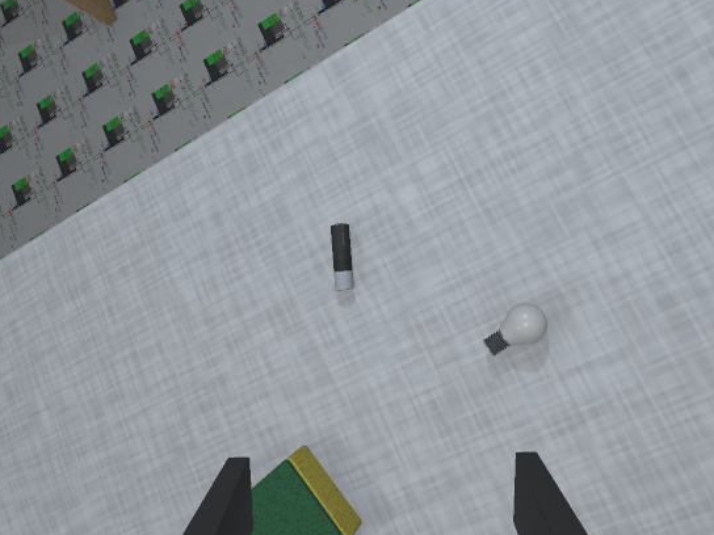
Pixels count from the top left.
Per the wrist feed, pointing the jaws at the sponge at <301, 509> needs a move down.
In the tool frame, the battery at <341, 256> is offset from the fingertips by three centimetres to the left, one centimetre up and twenty-six centimetres forward.
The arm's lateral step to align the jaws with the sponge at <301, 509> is six centimetres to the left.
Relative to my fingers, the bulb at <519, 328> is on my right.
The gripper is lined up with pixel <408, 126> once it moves two centimetres to the right and ten centimetres up.
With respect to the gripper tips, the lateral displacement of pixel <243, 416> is eleven centimetres to the left.
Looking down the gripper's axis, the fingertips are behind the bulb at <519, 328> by twenty-one centimetres.
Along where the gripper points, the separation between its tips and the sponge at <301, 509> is twenty-one centimetres.
